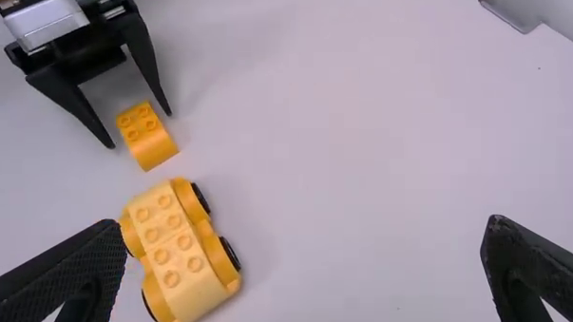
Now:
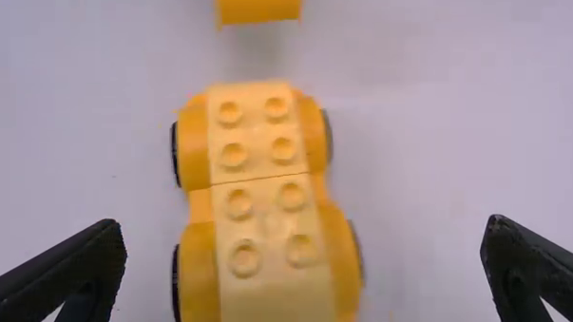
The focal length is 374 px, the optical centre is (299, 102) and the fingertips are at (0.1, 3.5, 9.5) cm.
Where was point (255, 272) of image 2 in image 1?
[177, 282]
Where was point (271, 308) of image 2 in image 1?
[190, 294]
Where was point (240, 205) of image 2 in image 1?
[161, 257]
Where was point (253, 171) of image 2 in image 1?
[162, 238]
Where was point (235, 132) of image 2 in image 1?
[147, 222]
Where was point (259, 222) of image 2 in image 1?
[172, 260]
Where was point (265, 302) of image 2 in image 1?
[186, 293]
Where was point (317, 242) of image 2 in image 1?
[202, 257]
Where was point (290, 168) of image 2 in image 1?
[180, 228]
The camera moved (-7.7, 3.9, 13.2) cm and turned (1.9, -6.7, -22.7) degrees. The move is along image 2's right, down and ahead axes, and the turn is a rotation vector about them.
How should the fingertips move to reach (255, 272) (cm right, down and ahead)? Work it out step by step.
Same point in image 1: (177, 282)
Lens distortion: small
Without the rotation = (177, 282) rotated by (-1.9, 6.7, 22.7) degrees = (161, 238)
Parallax in x = 161 − 255 = -94 px
Pixels from centre = 161 − 299 = -138 px
Depth = (focal length × move right − pixels from centre × move ahead) ÷ parallax = (374 × (-7.7) − (-138) × 13.2) ÷ (-94) = (-2879.8 − (-1821.6)) ÷ (-94) = -1058.2 ÷ (-94) = 11.3 cm
Right of the camera = (x − centre x) × depth ÷ focal length = (255 − 299) × 11.3 ÷ 374 = -1.3 cm
Down from the camera = (y − centre y) × depth ÷ focal length = (272 − 102) × 11.3 ÷ 374 = 5.1 cm
From the fingertips = (right, down, depth) − fingertips = (-1.3, 5.1, 11.3) − (0.1, 3.5, 9.5) = (-1.4, 1.6, 1.8) cm
Between the fingers? no
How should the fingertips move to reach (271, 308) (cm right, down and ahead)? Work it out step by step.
Same point in image 1: (190, 294)
Lens distortion: small
Without the rotation = (190, 294) rotated by (-1.9, 6.7, 22.7) degrees = (168, 254)
Parallax in x = 168 − 271 = -103 px
Pixels from centre = 168 − 299 = -131 px
Depth = (focal length × move right − pixels from centre × move ahead) ÷ parallax = (374 × (-7.7) − (-131) × 13.2) ÷ (-103) = (-2879.8 − (-1729.2)) ÷ (-103) = -1150.6 ÷ (-103) = 11.2 cm
Right of the camera = (x − centre x) × depth ÷ focal length = (271 − 299) × 11.2 ÷ 374 = -0.8 cm
Down from the camera = (y − centre y) × depth ÷ focal length = (308 − 102) × 11.2 ÷ 374 = 6.2 cm
From the fingertips = (right, down, depth) − fingertips = (-0.8, 6.2, 11.2) − (0.1, 3.5, 9.5) = (-0.9, 2.7, 1.7) cm
Between the fingers? no
